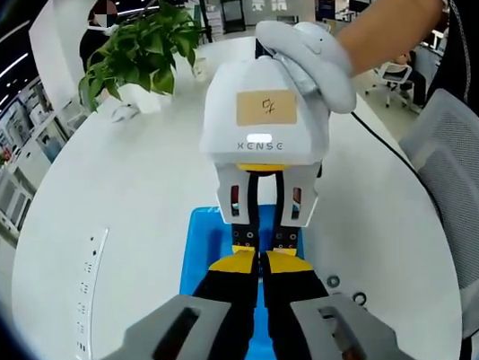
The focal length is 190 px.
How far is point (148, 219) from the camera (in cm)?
25.9
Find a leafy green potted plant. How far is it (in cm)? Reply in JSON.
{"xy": [133, 65], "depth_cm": 33.6}
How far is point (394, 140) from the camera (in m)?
0.333
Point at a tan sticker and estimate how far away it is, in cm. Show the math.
Pixel: (258, 107)
Opposite edges: (237, 109), (296, 106)
Apparent span = √((296 - 237)² + (109 - 106)²) = 59 px
Physical span ≈ 2.5 cm
Depth = focal length · physical span / apparent span = 190 · 2.5 / 59 = 8.1 cm
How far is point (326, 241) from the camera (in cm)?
21.8
